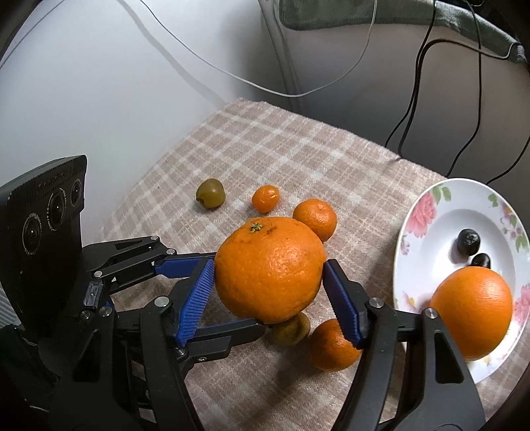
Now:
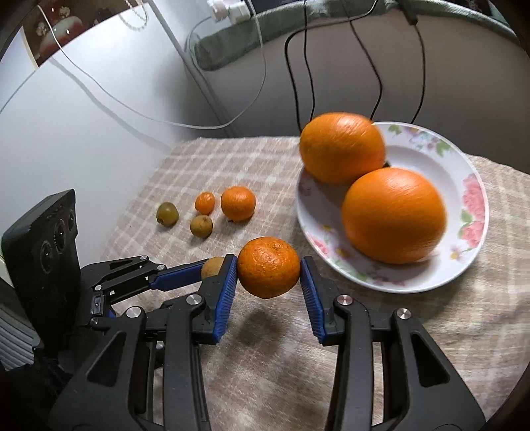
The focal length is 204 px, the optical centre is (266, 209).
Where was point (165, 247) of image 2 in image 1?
[201, 236]
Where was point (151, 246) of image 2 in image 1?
[183, 227]
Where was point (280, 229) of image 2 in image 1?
[354, 270]
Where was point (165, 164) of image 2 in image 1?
[215, 121]
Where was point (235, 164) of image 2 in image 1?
[310, 157]
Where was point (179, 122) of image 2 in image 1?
[240, 75]
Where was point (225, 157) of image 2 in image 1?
[298, 141]
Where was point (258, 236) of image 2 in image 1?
hidden
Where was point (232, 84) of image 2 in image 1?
[315, 52]
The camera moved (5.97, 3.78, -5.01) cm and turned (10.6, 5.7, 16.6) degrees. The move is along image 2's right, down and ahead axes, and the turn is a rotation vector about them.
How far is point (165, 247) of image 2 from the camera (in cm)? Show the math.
Match in image 1: (201, 236)
Lens distortion: too large to triangulate
Depth ≈ 24.2 cm
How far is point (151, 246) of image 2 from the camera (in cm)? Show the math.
Match in image 1: (183, 227)
Lens distortion: too large to triangulate
Depth ≈ 25.2 cm
